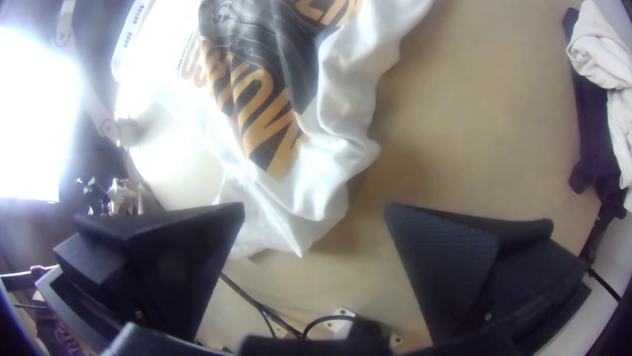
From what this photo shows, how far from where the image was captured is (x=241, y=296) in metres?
0.334

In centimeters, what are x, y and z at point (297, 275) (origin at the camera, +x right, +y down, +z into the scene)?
(-2.8, 17.7, 28.9)

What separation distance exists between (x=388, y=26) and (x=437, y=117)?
0.111m

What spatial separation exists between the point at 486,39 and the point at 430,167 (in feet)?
0.579

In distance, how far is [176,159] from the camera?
38.5 cm

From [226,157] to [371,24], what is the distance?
256 mm

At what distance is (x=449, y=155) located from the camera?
0.217m

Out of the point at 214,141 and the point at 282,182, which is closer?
the point at 282,182

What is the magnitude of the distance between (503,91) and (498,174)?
95 millimetres

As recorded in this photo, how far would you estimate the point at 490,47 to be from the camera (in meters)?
0.189

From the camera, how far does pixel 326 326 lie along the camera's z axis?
271 mm

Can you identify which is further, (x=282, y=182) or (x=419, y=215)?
(x=282, y=182)

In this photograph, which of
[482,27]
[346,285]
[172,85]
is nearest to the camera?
[482,27]

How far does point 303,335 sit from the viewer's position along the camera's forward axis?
0.899 ft

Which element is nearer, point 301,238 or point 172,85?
point 301,238

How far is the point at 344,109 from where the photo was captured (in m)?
0.232

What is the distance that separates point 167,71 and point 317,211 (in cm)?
44.9

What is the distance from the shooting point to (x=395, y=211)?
9.5 cm

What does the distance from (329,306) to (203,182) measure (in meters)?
0.284

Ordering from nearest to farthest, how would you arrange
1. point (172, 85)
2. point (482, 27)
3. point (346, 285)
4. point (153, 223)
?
1. point (153, 223)
2. point (482, 27)
3. point (346, 285)
4. point (172, 85)

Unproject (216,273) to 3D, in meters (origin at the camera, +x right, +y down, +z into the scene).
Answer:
(-0.042, 0.051, 0.077)

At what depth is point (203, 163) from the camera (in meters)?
0.352

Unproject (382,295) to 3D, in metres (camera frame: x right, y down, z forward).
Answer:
(0.087, 0.189, 0.243)
